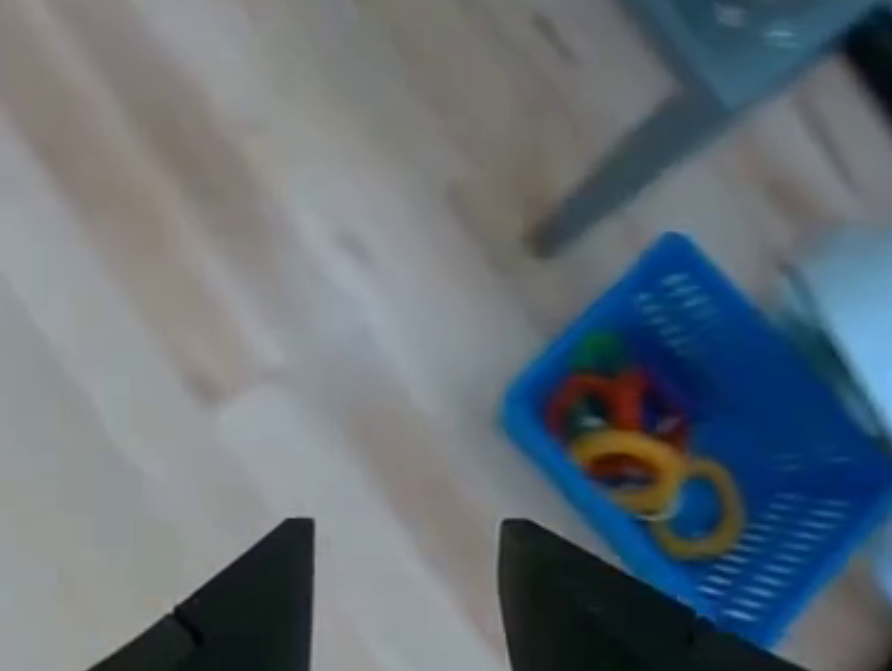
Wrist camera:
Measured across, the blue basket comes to 15 cm.
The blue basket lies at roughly 37 cm from the camera.
